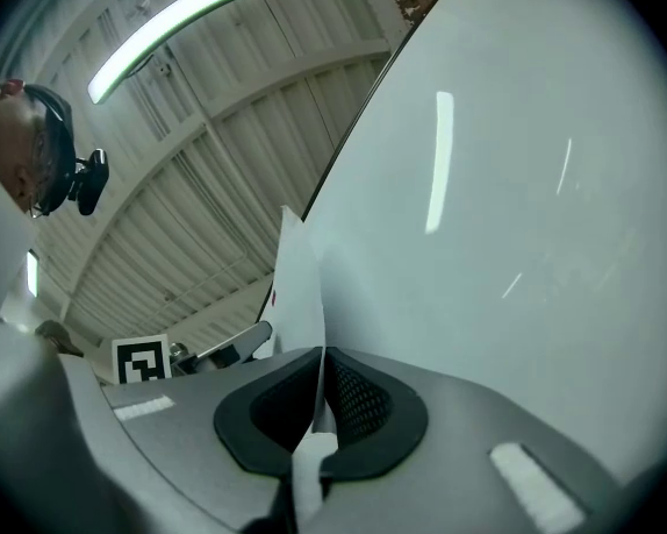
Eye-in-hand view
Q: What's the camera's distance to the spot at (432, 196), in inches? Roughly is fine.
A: approximately 4 inches
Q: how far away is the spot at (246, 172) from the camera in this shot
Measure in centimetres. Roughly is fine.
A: approximately 116 centimetres
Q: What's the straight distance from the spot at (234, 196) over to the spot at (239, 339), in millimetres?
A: approximately 1413 millimetres
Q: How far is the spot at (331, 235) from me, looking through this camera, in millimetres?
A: approximately 201 millimetres
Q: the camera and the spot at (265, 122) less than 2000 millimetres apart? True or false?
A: true
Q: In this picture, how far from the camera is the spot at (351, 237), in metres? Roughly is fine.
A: approximately 0.17 metres
